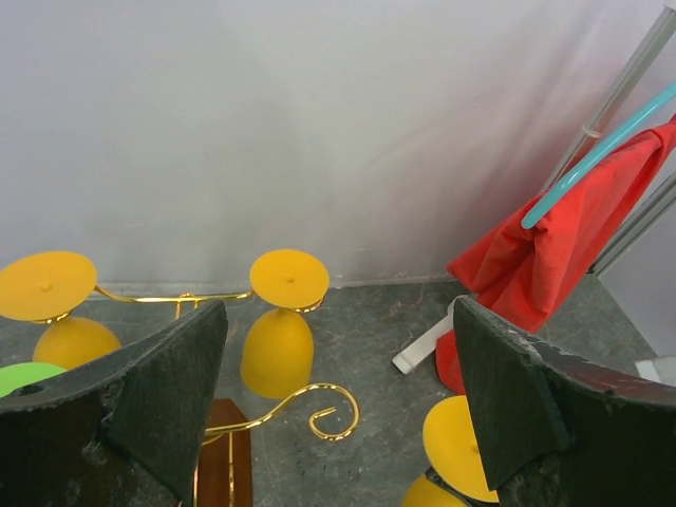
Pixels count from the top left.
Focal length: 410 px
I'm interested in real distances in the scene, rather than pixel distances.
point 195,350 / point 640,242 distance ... 974 millimeters
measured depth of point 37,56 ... 378 millimeters
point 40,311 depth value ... 316 millimeters
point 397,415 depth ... 584 millimeters
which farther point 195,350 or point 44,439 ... Point 195,350
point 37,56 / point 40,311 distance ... 240 millimeters
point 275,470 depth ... 503 millimeters
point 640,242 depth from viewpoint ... 839 millimeters
